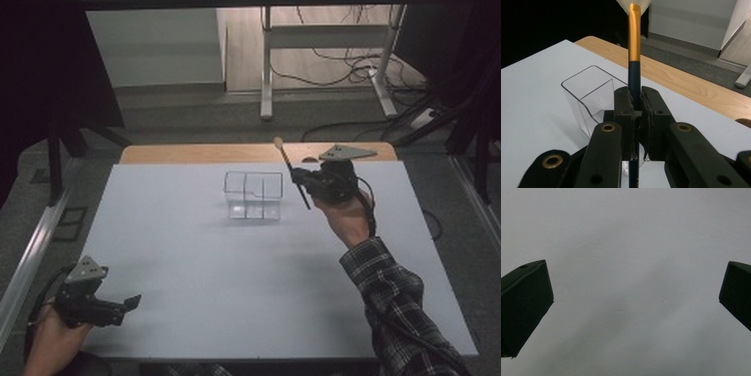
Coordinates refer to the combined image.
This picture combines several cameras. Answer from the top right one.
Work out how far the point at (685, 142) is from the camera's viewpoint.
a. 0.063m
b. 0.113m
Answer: a.
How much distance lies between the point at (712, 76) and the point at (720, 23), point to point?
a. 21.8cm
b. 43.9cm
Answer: b.
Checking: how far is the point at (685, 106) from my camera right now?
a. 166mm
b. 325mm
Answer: b.
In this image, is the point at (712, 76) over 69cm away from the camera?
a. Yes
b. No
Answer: a.
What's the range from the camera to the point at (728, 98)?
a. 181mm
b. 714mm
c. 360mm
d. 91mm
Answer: c.
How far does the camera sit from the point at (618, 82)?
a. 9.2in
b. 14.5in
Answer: a.
